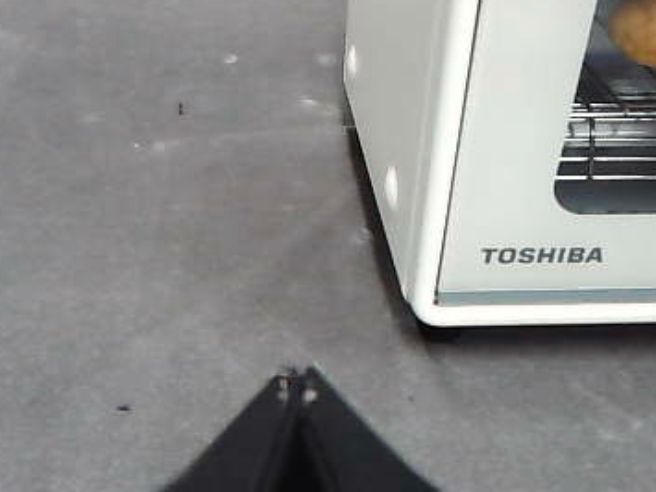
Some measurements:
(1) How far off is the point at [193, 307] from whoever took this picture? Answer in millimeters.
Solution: 333 millimeters.
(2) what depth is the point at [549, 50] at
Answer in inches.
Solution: 9.5 inches.
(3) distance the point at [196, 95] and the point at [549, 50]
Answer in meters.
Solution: 0.298 meters.
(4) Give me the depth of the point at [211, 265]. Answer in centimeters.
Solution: 35.6 centimeters.
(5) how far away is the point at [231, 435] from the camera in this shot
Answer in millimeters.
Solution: 105 millimeters.
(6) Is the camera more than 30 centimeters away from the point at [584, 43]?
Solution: No.
